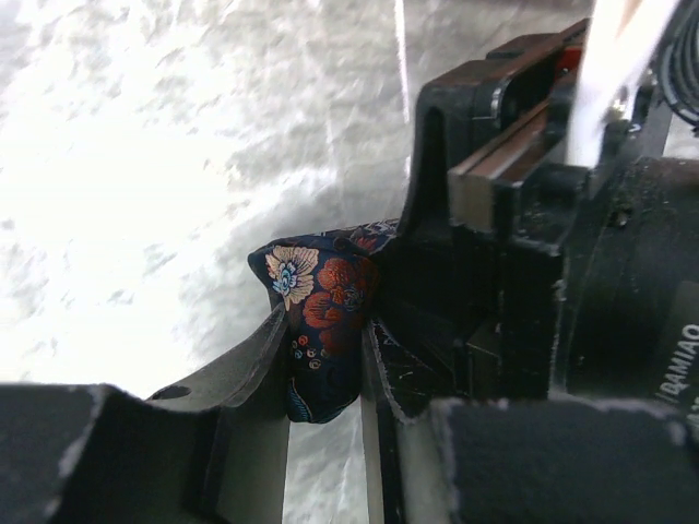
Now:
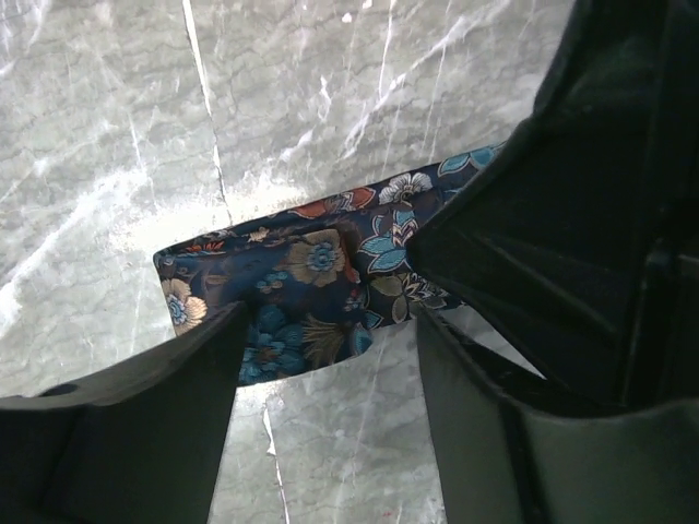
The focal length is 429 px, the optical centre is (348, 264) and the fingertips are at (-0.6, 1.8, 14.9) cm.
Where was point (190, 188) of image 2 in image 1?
[379, 195]
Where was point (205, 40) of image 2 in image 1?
[413, 49]
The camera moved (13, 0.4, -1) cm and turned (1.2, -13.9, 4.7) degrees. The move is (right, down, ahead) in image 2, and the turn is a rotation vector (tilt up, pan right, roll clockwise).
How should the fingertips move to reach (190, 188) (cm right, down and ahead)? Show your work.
In image 1: (379, 195)
Lens distortion: small
Corrected for the turn = (379, 195) rotated by (-1.2, 13.9, -4.7) degrees = (481, 194)
Shift in x = 481 - 190 = 291 px
Pixels from centre = 481 - 348 = 133 px
Depth = (focal length × move right - pixels from centre × move ahead) / shift = (429 × 13 - 133 × (-1)) / 291 = (5577 - (-133)) / 291 = 5710 / 291 = 19.6 cm
Right of the camera = (x - centre x) × depth / focal length = (190 - 348) × 19.6 / 429 = -7.2 cm
Down from the camera = (y - centre y) × depth / focal length = (188 - 264) × 19.6 / 429 = -3.5 cm
Offset = (right, down, depth) - fingertips = (-7.2, -3.5, 19.6) - (-0.6, 1.8, 14.9) = (-6.6, -5.3, 4.7) cm
Between the fingers? no
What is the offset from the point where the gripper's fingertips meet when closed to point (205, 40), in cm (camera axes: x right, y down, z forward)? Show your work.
In image 1: (413, 49)
Lens distortion: small
Corrected for the turn = (413, 49) rotated by (-1.2, 13.9, -4.7) degrees = (505, 38)
Shift in x = 505 - 205 = 300 px
Pixels from centre = 505 - 348 = 157 px
Depth = (focal length × move right - pixels from centre × move ahead) / shift = (429 × 13 - 157 × (-1)) / 300 = (5577 - (-157)) / 300 = 5734 / 300 = 19.1 cm
Right of the camera = (x - centre x) × depth / focal length = (205 - 348) × 19.1 / 429 = -6.4 cm
Down from the camera = (y - centre y) × depth / focal length = (40 - 264) × 19.1 / 429 = -10.0 cm
Offset = (right, down, depth) - fingertips = (-6.4, -10.0, 19.1) - (-0.6, 1.8, 14.9) = (-5.8, -11.8, 4.2) cm
Between the fingers? no
